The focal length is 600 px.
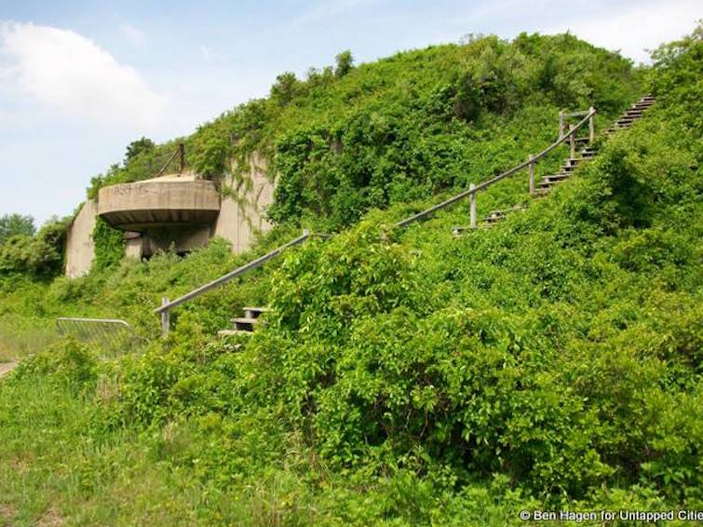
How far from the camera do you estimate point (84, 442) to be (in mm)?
5770

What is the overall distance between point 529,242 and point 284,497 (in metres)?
6.30

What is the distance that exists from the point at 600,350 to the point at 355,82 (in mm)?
15565

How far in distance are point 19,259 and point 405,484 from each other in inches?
950

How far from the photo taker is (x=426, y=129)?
15.2m

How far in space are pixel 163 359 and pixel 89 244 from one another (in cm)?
1805

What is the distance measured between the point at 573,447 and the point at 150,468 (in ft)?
11.2

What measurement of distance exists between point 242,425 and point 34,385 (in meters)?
3.72

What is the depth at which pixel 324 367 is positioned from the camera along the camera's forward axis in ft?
17.8

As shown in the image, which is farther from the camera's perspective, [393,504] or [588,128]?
[588,128]

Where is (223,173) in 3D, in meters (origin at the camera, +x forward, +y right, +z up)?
(19.68, -4.15, 2.93)

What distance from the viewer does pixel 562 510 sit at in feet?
13.5

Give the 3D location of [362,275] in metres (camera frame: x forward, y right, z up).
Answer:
(5.70, 0.11, -0.11)

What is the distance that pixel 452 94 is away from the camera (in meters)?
15.7

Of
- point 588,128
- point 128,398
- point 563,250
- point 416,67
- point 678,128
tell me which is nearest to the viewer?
point 128,398

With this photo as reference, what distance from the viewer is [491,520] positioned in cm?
401

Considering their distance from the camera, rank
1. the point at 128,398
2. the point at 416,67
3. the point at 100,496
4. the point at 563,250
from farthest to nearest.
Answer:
the point at 416,67, the point at 563,250, the point at 128,398, the point at 100,496

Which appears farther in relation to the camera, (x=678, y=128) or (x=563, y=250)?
(x=678, y=128)

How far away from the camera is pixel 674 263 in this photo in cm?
814

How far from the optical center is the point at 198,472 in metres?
4.92

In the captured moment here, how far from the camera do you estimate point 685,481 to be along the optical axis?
13.2ft

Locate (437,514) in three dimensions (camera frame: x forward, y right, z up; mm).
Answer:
(4070, 577, -1688)

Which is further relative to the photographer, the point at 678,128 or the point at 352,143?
the point at 352,143
